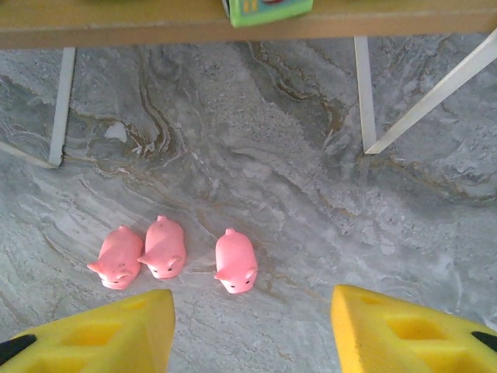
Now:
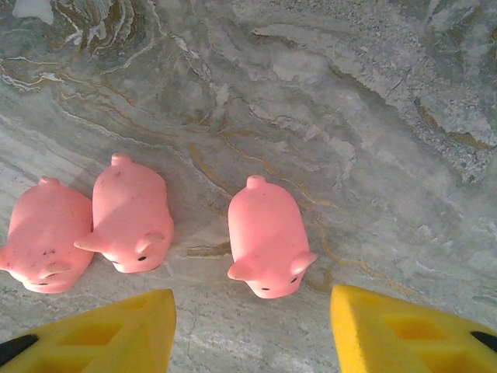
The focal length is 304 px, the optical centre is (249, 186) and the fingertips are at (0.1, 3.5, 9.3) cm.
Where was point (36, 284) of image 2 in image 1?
[112, 282]
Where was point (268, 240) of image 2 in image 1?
[235, 260]
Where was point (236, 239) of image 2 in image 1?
[219, 260]
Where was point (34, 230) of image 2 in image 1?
[115, 252]
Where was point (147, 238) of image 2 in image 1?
[174, 258]
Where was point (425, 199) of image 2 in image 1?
[322, 243]
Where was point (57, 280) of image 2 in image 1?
[123, 281]
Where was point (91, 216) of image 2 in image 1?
[142, 247]
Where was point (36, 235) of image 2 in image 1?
[116, 255]
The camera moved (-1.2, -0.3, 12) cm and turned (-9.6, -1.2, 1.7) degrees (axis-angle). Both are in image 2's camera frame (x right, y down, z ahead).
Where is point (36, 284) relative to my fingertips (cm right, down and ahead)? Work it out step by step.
Match in image 1: (112, 282)
Lens distortion: small
With the camera's turn undone = (112, 282) rotated by (9.6, 1.2, -1.7) degrees = (127, 231)
Parallax in x = 127 - 36 = 91 px
Pixels from centre = 127 - 249 = -122 px
Depth = (focal length * move right - pixels from centre * move ahead) / parallax = (304 * (-1.2) - (-122) * 12) / 91 = (-364.8 - (-1464)) / 91 = 1099.2 / 91 = 12.1 cm
Right of the camera = (x - centre x) * depth / focal length = (36 - 249) * 12.1 / 304 = -8.5 cm
Down from the camera = (y - centre y) * depth / focal length = (284 - 186) * 12.1 / 304 = 3.9 cm
Offset = (right, down, depth) - fingertips = (-8.5, 3.9, 12.1) - (0.1, 3.5, 9.3) = (-8.6, 0.4, 2.8) cm
Between the fingers? no
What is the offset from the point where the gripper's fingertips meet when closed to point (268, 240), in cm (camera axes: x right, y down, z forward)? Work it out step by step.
Match in image 1: (235, 260)
Lens distortion: small
With the camera's turn undone = (235, 260) rotated by (9.6, 1.2, -1.7) degrees = (243, 208)
Parallax in y = 208 - 240 = -32 px
Pixels from centre = 208 - 186 = 22 px
Depth = (focal length * move down - pixels from centre * move ahead) / parallax = (304 * (-0.3) - 22 * 12) / (-32) = (-91.2 - 264) / (-32) = -355.2 / (-32) = 11.1 cm
Right of the camera = (x - centre x) * depth / focal length = (268 - 249) * 11.1 / 304 = 0.7 cm
Down from the camera = (y - centre y) * depth / focal length = (240 - 186) * 11.1 / 304 = 2.0 cm
Offset = (right, down, depth) - fingertips = (0.7, 2.0, 11.1) - (0.1, 3.5, 9.3) = (0.6, -1.5, 1.8) cm
Between the fingers? no
